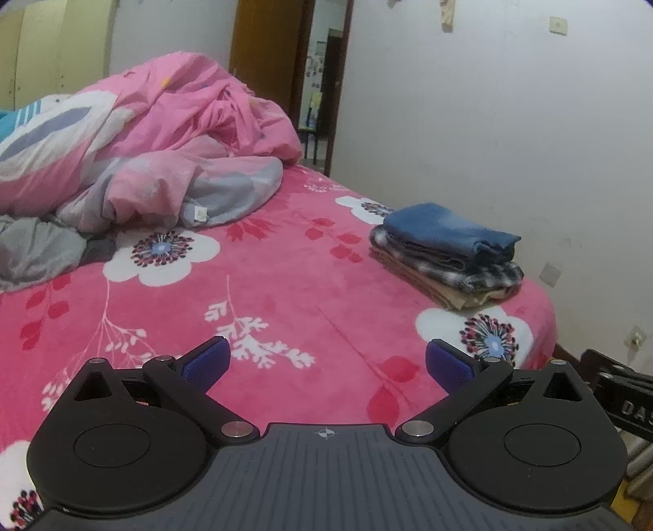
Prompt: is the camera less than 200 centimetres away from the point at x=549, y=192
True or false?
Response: true

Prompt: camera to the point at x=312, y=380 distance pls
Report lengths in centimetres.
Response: It's 33.6 centimetres away.

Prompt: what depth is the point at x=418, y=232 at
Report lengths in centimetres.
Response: 49.7 centimetres from the camera.

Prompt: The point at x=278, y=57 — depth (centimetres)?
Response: 223.1 centimetres.

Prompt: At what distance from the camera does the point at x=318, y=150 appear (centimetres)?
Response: Looks like 339.6 centimetres.

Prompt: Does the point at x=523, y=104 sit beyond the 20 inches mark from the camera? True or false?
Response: true

